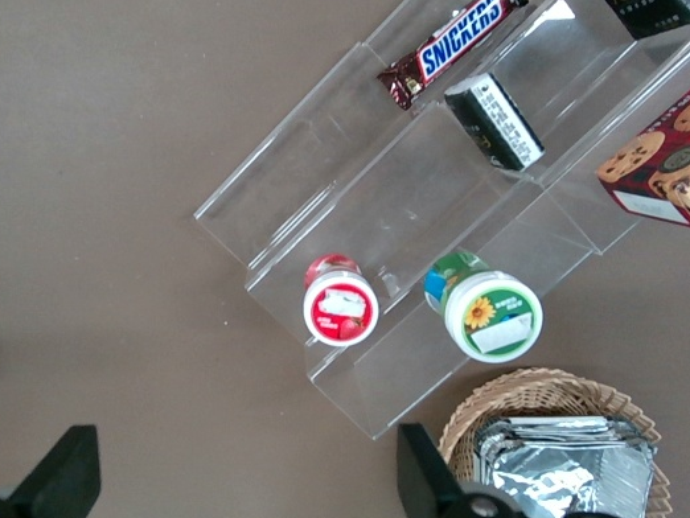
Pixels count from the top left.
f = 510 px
**If this photo were mirrored top-to-bottom, would the red canister at (341, 304) appear on the left or right of the green gum at (491, 313)?**
left

**Is the green gum at (491, 313)'s pixel x-coordinate greater than half the image width?**
yes

